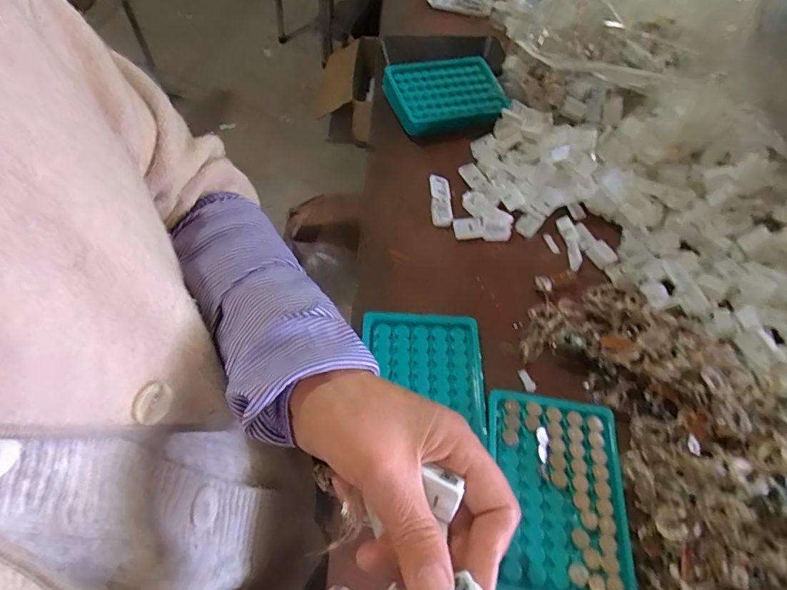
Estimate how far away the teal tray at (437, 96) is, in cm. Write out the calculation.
Edges: (388, 103), (503, 91)
True size: about 13.6 cm
Size in pixels = sqrt((503 - 388)^2 + (103 - 91)^2) = 116 px
Focal length: about 460 px
Depth = focal length * true size / size in pixels = 460 * 13.6 / 116 = 53.9 cm
